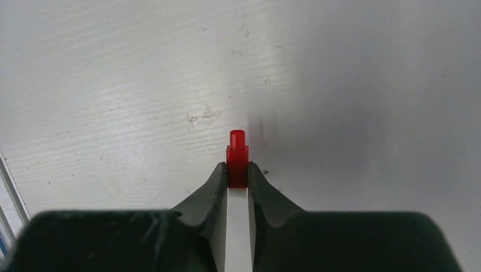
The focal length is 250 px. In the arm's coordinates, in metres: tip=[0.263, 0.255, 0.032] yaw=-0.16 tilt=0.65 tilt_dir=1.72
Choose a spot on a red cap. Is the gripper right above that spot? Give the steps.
Red cap: pixel (237, 156)
Where the gripper would land: (239, 167)
Error right in the image ~ 0.001 m
Error up in the image ~ 0.009 m
Image right, in the arm's axes = (cos(yaw), sin(yaw)) = (cos(-0.16), sin(-0.16)) = (0.987, -0.159)
Image up, in the arm's axes = (-sin(yaw), cos(yaw)) = (0.159, 0.987)
Move = error right * image right + error up * image up = 0.001 * (0.987, -0.159) + 0.009 * (0.159, 0.987) = (0.002, 0.009) m
Target = tip + move = (0.263, 0.255) + (0.002, 0.009) = (0.265, 0.264) m
Distance to move = sqrt(0.002**2 + 0.009**2) = 0.009 m
Lined up (within 0.02 m)? 0.009 < 0.02, so yes
